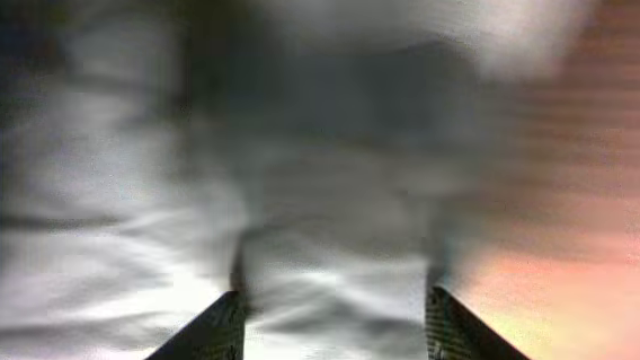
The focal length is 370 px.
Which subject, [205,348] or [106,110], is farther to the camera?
[106,110]

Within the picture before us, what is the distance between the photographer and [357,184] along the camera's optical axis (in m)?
0.097

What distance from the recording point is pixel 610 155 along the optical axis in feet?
0.289

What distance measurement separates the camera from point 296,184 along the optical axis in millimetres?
99

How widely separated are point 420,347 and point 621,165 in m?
0.078

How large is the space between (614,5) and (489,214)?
5.5 centimetres

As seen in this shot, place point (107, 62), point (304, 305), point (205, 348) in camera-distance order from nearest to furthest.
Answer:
point (205, 348) < point (107, 62) < point (304, 305)

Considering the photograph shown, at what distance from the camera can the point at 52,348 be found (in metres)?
0.132

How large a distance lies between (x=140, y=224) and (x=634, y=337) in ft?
0.508

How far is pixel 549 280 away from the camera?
0.339ft

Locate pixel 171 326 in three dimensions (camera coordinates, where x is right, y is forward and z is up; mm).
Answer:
(-49, 123, -49)

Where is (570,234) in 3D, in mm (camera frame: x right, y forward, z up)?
(69, 97, -15)

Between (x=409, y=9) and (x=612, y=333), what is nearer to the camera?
(x=409, y=9)

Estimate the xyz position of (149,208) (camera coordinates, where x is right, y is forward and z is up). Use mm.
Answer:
(-49, 107, -8)

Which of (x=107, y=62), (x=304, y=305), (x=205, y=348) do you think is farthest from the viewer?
(x=304, y=305)

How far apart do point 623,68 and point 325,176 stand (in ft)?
0.244

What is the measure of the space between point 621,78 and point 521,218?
0.131 ft

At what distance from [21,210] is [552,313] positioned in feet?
0.538

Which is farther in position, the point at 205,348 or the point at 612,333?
the point at 612,333

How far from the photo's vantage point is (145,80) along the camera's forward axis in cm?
9.3

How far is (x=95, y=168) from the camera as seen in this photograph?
0.105 m

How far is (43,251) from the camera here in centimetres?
11.7

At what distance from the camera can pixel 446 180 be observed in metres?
0.095
